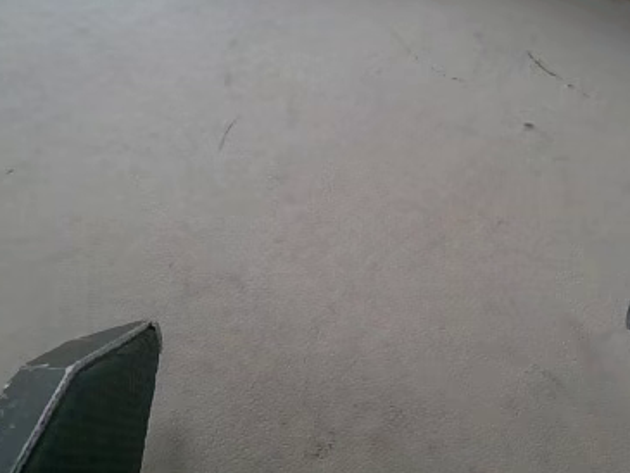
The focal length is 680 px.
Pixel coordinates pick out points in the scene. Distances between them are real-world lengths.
### Estimate the distance that separates pixel (x=194, y=416) and pixel (x=137, y=382).
around 18 mm

### what is distance of pixel (x=278, y=420) to the camera
around 109 mm

### How far does the camera sit from pixel (x=2, y=118)?
around 157 mm

### Let me know the depth of pixel (x=137, y=382).
around 94 mm

